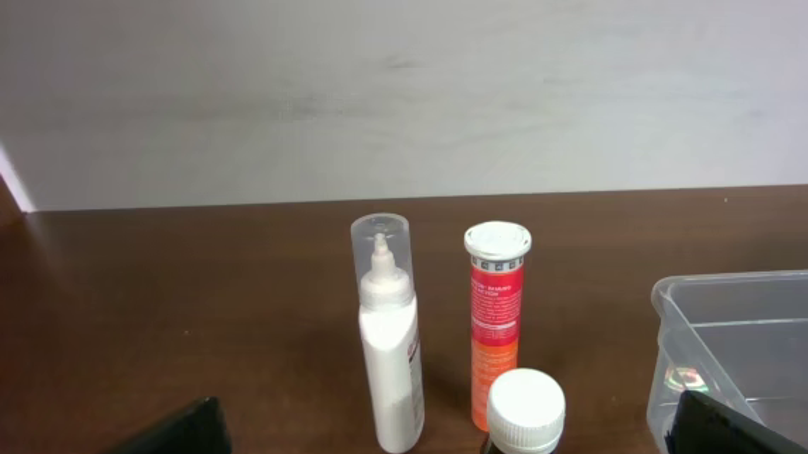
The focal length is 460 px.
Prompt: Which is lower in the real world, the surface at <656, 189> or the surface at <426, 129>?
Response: surface at <656, 189>

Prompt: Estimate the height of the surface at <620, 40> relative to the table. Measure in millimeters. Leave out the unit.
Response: 189

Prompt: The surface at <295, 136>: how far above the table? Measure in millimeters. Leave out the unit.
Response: 90

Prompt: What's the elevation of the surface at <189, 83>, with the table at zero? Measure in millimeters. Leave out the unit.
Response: 159

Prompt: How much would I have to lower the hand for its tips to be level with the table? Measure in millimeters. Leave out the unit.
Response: 174

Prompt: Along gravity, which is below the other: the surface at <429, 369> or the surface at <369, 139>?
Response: surface at <429, 369>

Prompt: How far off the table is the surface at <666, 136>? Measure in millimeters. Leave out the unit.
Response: 74

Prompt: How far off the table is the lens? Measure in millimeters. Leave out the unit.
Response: 252

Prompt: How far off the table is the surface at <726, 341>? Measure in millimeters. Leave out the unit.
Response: 57

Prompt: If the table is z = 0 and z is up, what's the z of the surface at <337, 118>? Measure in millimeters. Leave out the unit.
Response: 110

